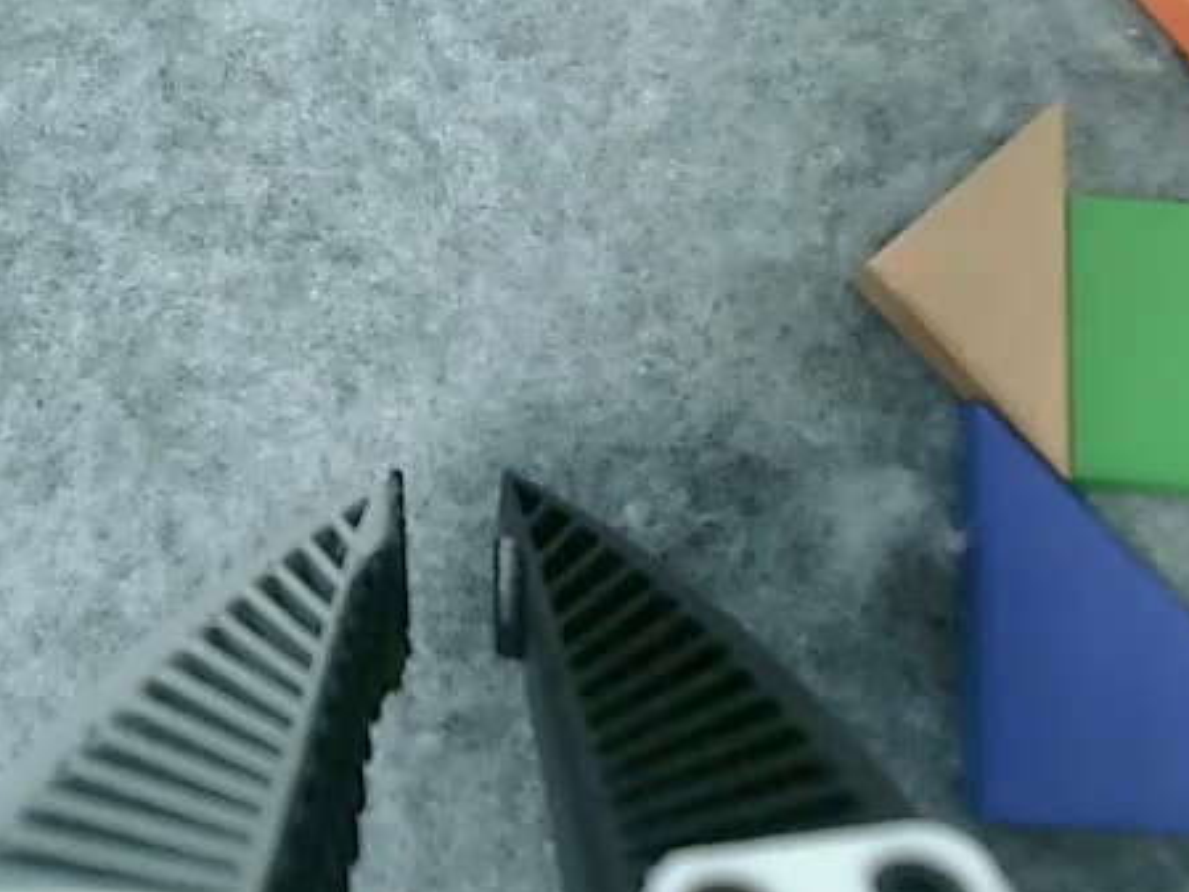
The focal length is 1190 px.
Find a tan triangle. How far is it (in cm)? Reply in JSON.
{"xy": [970, 279], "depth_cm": 14.6}
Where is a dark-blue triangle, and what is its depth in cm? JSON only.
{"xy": [1116, 715], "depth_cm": 13.5}
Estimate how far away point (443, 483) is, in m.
0.15
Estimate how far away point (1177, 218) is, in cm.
14.7
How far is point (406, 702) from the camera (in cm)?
14.7
